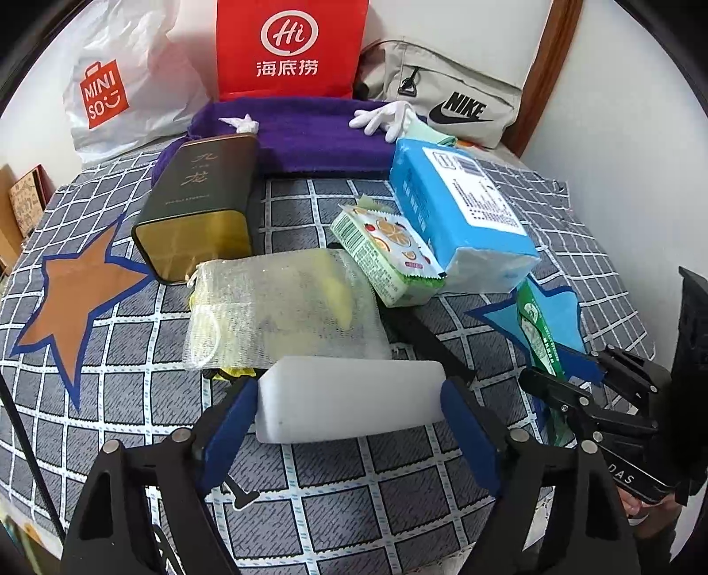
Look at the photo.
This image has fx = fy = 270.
The camera sees the white foam block seen at column 352, row 405 at a depth of 100 mm.
The distance between the lens and point column 577, row 381 is 151 mm.
Taking depth into account, point column 496, row 128 and the white foam block seen at column 352, row 405 are 590 mm apart.
The range offset of point column 543, row 132 beyond point column 135, row 344 is 329 mm.
In camera coordinates, point column 465, row 113 has a depth of 377 mm.
The z-distance from the camera to point column 124, row 357 is 134 mm.
